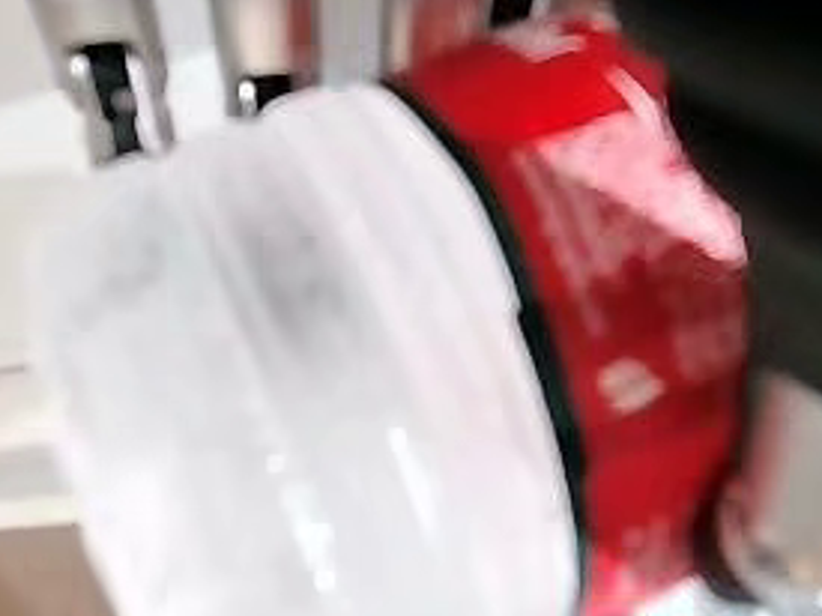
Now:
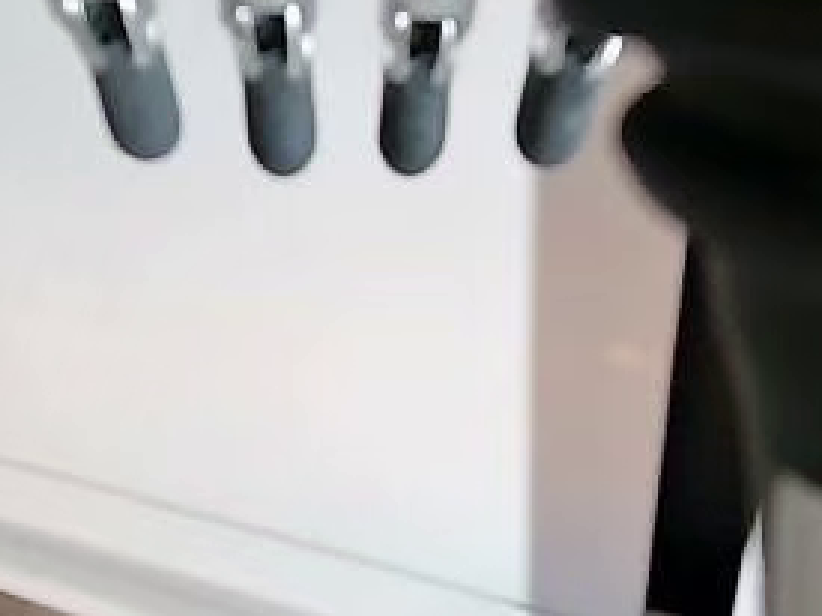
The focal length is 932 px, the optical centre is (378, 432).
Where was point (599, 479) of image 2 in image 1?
hidden
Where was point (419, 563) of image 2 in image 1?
hidden
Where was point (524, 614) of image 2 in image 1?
hidden
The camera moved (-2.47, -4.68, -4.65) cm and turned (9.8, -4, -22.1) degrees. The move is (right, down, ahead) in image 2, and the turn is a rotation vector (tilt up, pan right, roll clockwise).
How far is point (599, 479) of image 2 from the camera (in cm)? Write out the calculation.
Same point in image 1: hidden, so can't triangulate
Estimated depth ≈ 32.5 cm
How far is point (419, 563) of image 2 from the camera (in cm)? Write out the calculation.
Same point in image 1: hidden, so can't triangulate
Estimated depth ≈ 38.3 cm
